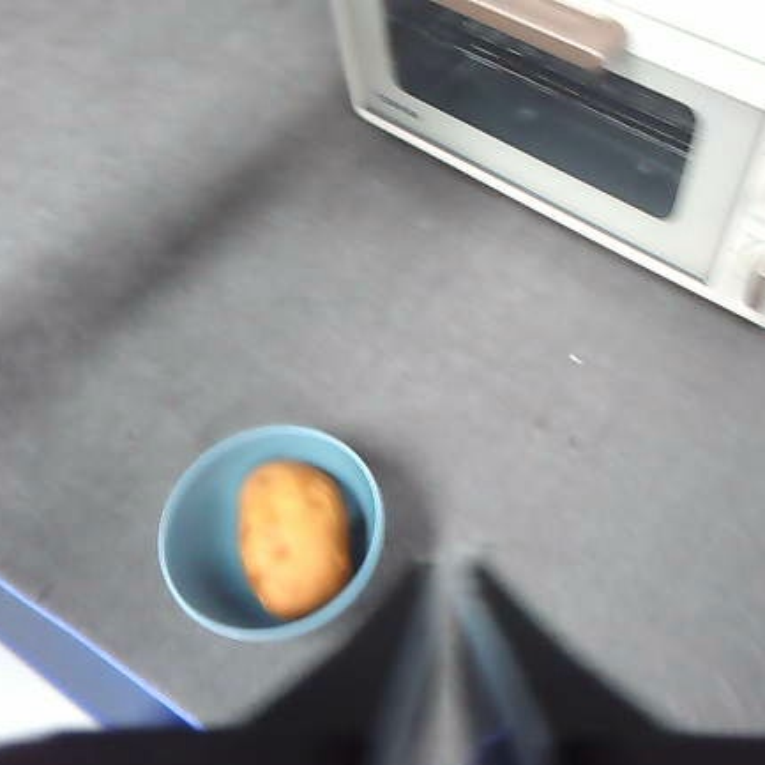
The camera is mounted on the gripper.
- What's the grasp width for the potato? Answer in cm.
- 5.8 centimeters.
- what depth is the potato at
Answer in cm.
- 43.0 centimeters.
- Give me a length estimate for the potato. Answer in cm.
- 8.7 centimeters.
